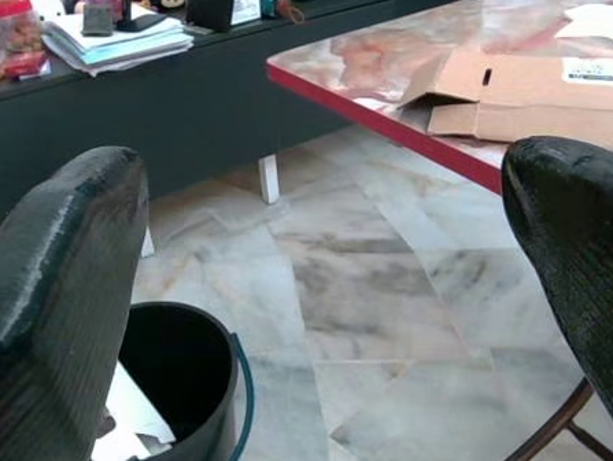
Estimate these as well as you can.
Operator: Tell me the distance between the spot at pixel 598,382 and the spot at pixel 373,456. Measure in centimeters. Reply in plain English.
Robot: The spot at pixel 598,382 and the spot at pixel 373,456 sit about 97.3 centimeters from each other.
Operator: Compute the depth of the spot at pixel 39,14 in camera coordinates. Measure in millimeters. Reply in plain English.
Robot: Measured from the camera, the spot at pixel 39,14 is 1186 millimeters away.
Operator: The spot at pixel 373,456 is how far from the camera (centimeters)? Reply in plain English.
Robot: In this image, the depth of the spot at pixel 373,456 is roughly 98.6 centimeters.
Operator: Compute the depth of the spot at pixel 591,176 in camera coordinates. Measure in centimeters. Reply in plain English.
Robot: The spot at pixel 591,176 sits 7.8 centimeters from the camera.
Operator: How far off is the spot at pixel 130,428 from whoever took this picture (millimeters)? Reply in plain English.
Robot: The spot at pixel 130,428 sits 740 millimeters from the camera.
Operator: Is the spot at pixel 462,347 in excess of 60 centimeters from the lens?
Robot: Yes.
